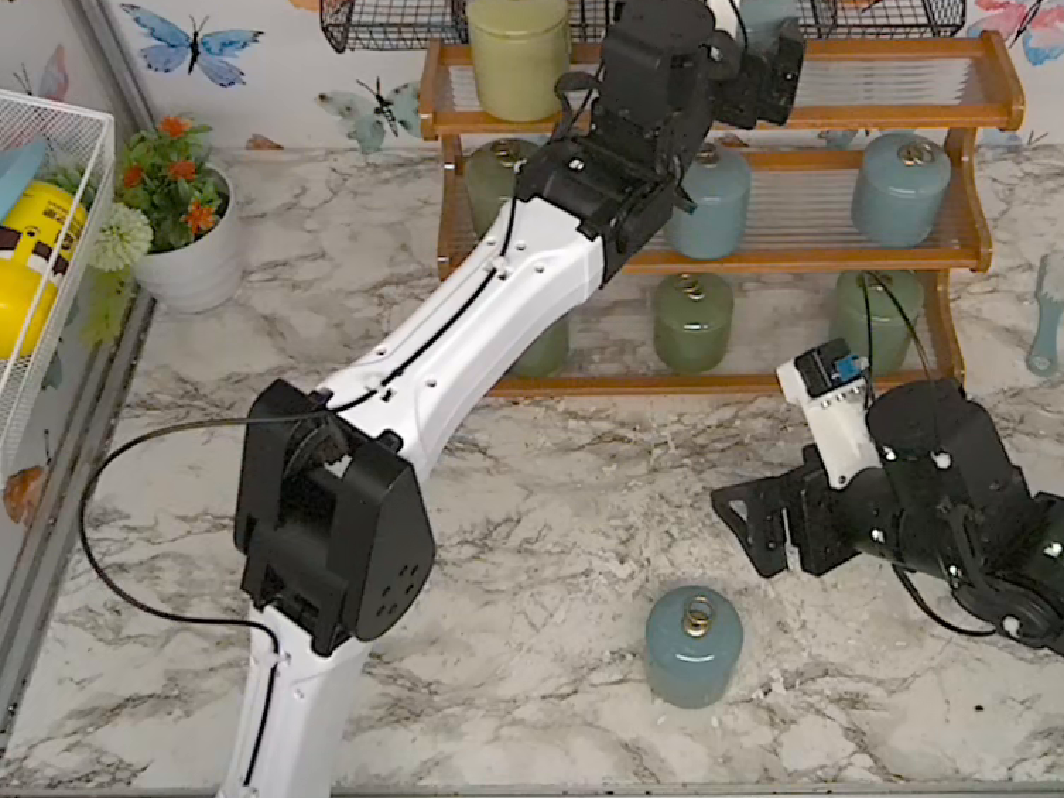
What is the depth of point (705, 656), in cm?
80.3
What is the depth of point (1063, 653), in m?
0.585
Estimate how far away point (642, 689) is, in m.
0.864
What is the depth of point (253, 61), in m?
1.150
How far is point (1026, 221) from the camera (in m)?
1.192
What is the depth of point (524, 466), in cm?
99.1
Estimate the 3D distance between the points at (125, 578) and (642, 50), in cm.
66.5
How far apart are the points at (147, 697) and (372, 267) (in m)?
0.463
